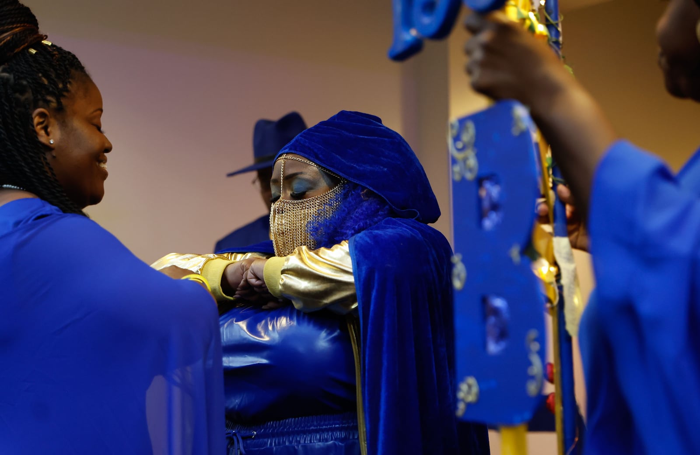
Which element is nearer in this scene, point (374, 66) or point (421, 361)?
point (421, 361)

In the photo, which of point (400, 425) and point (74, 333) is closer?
point (74, 333)

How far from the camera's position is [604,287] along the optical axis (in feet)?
2.40

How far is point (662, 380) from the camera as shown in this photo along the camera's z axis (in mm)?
724

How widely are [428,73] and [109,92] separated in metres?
1.58

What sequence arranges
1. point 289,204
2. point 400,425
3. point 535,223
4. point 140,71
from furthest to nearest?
1. point 140,71
2. point 289,204
3. point 400,425
4. point 535,223

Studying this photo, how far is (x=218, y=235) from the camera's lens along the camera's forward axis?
3.71 metres

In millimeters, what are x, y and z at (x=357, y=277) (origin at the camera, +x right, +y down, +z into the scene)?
(17, 112, 1668)

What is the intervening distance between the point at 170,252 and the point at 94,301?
2.46 meters

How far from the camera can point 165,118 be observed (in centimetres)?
360

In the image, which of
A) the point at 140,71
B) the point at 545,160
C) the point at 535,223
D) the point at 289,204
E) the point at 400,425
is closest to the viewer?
the point at 535,223

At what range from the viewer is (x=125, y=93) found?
3.49m

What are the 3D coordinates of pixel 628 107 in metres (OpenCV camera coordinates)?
(1.36, -0.59, 3.62)

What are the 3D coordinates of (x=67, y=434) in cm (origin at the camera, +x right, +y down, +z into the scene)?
(-45, 33, 118)

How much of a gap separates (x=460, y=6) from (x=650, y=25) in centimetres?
322

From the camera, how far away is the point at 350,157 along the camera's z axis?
1.91m

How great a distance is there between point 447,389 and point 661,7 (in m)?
2.71

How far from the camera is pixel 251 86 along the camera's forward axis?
3818mm

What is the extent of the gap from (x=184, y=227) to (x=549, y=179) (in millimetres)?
2688

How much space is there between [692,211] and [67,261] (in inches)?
36.5

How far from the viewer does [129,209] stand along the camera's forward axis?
347cm

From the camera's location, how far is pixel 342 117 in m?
2.02

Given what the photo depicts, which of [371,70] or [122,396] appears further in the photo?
[371,70]
